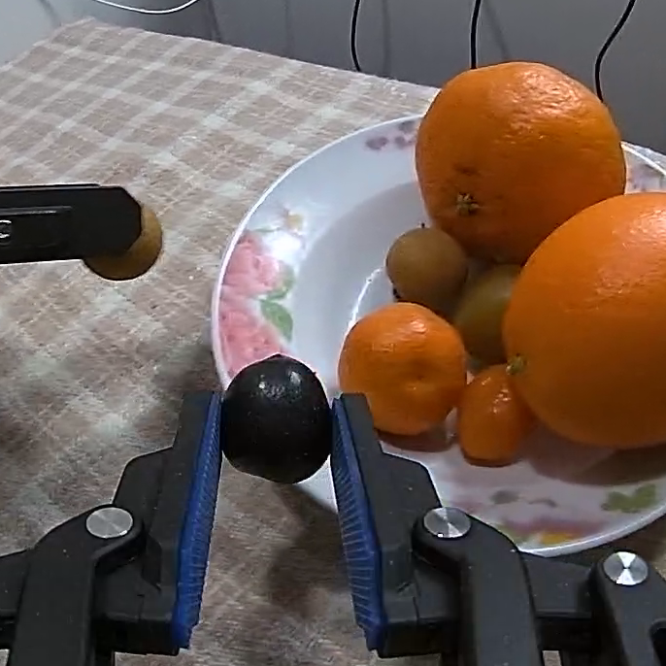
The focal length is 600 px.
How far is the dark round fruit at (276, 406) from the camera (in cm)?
12.8
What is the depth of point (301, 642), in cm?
13.7
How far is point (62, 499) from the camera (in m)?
0.180
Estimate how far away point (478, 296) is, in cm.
17.5
